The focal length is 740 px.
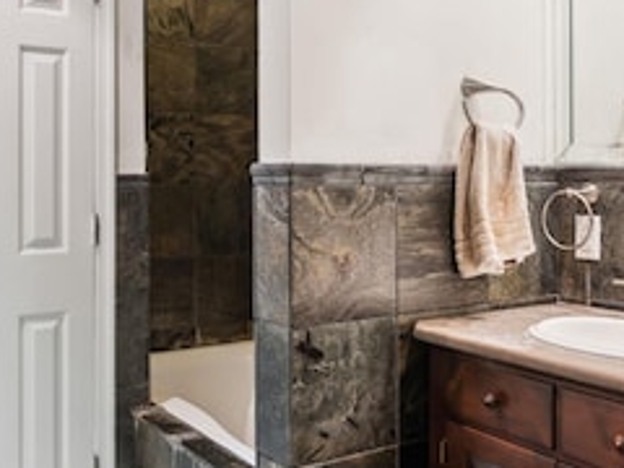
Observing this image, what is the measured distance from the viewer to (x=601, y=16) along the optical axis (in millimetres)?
2151

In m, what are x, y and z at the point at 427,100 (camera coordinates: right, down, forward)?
(0.28, -0.34, 1.85)

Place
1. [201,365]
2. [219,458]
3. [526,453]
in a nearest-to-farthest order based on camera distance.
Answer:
1. [526,453]
2. [219,458]
3. [201,365]

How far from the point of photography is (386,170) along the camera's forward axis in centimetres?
178

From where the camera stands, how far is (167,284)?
3.27m

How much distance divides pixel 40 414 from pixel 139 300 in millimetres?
453

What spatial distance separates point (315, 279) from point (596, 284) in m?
0.88

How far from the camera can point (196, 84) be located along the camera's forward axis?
3.24 meters

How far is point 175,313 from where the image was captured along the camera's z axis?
10.8 feet

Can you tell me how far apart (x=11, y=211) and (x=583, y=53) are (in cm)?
176

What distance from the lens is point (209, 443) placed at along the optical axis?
2.22 metres

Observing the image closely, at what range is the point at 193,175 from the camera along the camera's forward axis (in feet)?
10.8

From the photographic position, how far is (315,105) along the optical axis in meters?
1.67

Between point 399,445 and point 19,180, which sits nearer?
point 399,445

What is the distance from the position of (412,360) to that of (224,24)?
200cm

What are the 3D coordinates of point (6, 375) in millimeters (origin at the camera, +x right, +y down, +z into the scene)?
(-928, 417, 2264)

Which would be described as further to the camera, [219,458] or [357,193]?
[219,458]

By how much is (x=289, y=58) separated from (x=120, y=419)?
1.41 meters

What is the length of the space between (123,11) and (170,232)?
3.84 ft

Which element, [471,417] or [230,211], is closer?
[471,417]

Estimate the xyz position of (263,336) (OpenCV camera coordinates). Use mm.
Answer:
(-118, 231, 1776)

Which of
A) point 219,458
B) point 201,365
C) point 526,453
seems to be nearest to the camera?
point 526,453

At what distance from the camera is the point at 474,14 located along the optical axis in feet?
6.32
